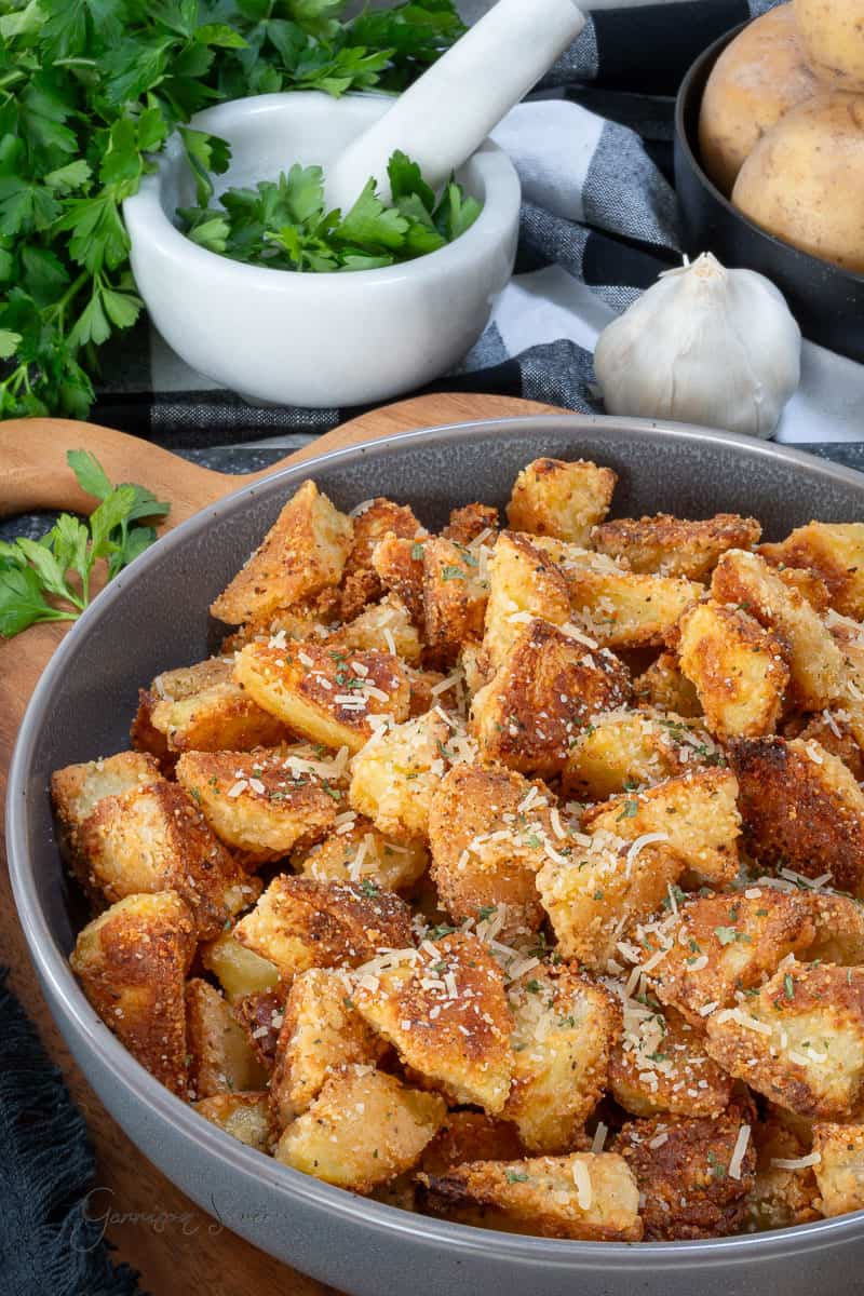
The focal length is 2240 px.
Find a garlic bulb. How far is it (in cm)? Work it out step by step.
Location: (703, 351)
Edge pixels: (595, 359), (799, 343)
Size in the image = sqrt((799 - 595)^2 + (359 - 343)^2) = 205 px
Real size: about 5.8 cm
Distance from the camera = focal length * real size / size in the image = 2240 * 5.8 / 205 = 63.4 cm
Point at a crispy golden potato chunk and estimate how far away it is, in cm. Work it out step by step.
Location: (543, 1197)
Edge pixels: (423, 1188), (636, 1201)
Size in the image = sqrt((636 - 423)^2 + (1201 - 1188)^2) = 213 px
Real size: about 4.1 cm
Distance from the camera = focal length * real size / size in the image = 2240 * 4.1 / 213 = 43.1 cm
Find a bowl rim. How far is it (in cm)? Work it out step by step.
Location: (271, 278)
Edge pixels: (123, 203), (515, 207)
Size in the image = sqrt((515 - 123)^2 + (207 - 203)^2) = 392 px
Real size: about 11.2 cm
Distance from the camera = focal length * real size / size in the image = 2240 * 11.2 / 392 = 64.0 cm
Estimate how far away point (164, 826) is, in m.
0.472
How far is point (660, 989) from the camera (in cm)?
44.9
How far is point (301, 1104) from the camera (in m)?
0.439
